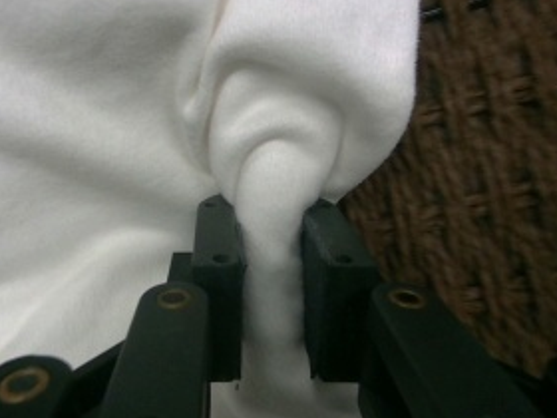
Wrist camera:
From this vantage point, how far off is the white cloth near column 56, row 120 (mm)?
101 mm
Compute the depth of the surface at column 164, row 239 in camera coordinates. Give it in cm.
11.1 cm
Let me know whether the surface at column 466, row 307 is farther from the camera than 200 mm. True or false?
false
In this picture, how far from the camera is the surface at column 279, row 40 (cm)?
9.0 cm
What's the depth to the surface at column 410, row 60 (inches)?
3.8 in
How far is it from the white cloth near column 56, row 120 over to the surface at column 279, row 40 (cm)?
5.8 cm
